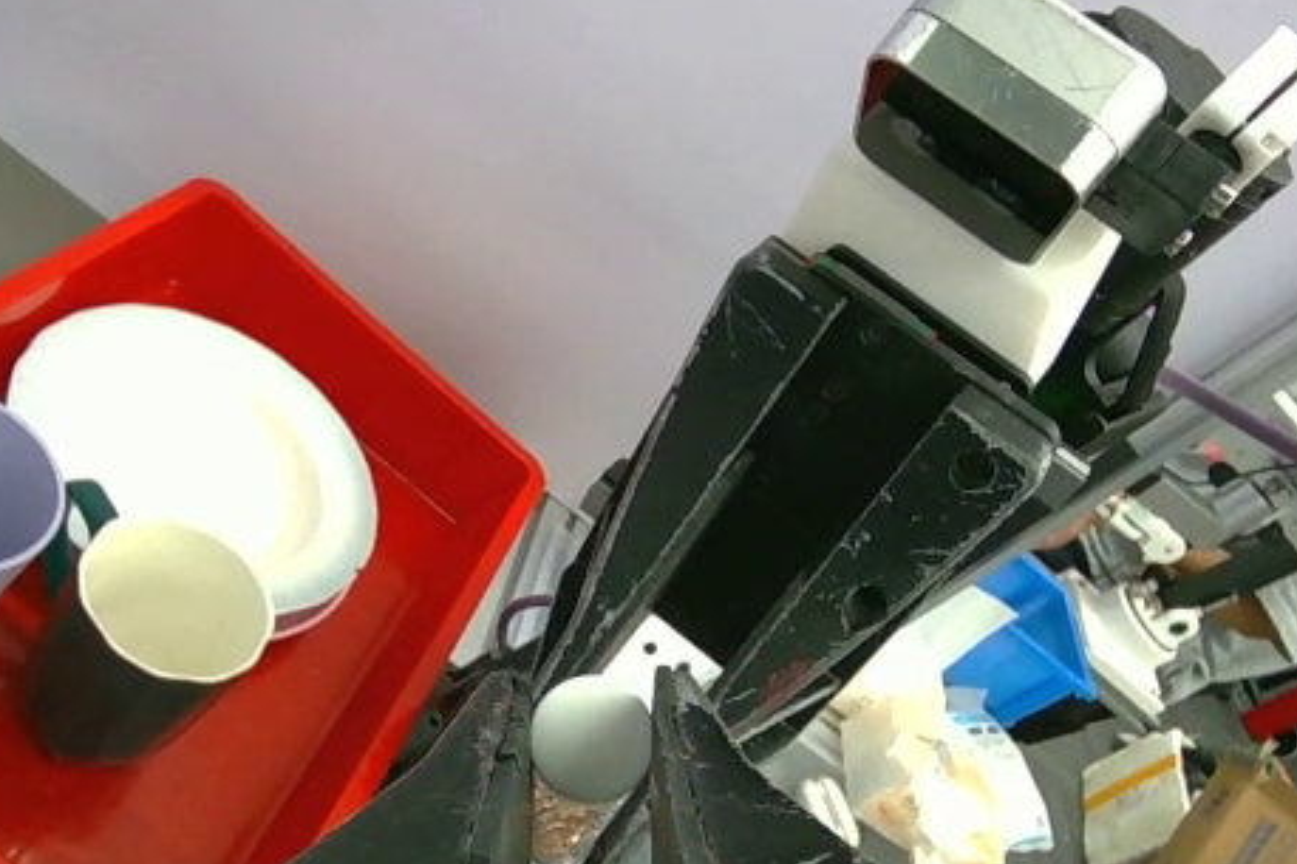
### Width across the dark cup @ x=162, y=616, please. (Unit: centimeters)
To grasp the dark cup @ x=162, y=616, the gripper must open about 8.4 cm.

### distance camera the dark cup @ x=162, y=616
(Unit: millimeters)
The depth of the dark cup @ x=162, y=616 is 490 mm.

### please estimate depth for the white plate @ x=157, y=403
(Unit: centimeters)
The range from the camera to the white plate @ x=157, y=403 is 62.9 cm.

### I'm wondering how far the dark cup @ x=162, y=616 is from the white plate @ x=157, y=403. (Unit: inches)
In the real scene, the white plate @ x=157, y=403 and the dark cup @ x=162, y=616 are separated by 7.4 in, point to point.

